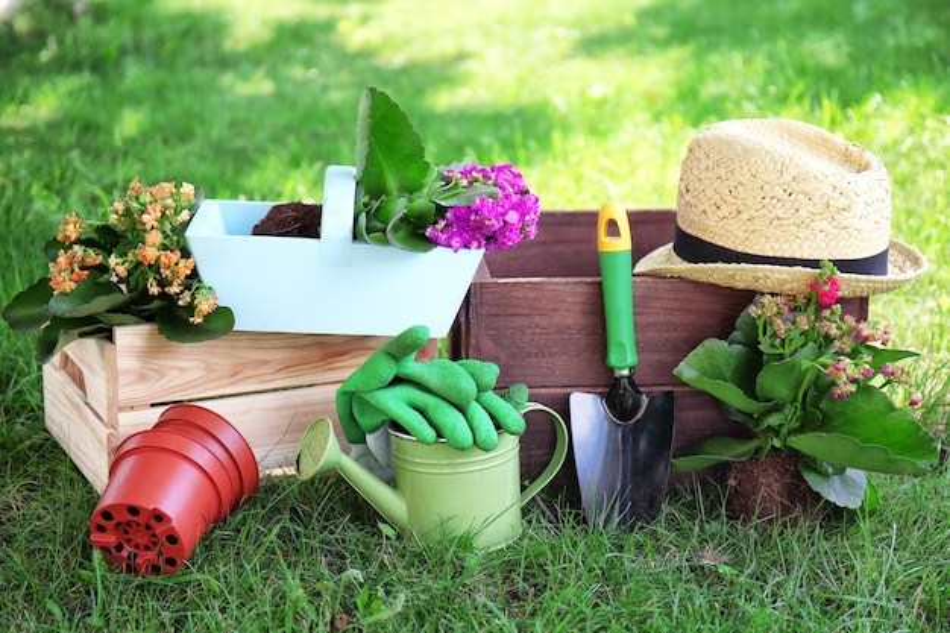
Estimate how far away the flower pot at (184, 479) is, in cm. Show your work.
Opposite edges: (232, 424), (102, 555)
Real span ≈ 29.9 cm
Span in the image = √((232 - 102)² + (555 - 424)²) = 185 px
Focal length ≈ 1180 px
Distance from the camera = focal length · real span / span in the image = 1180 · 29.9 / 185 = 190.7 cm
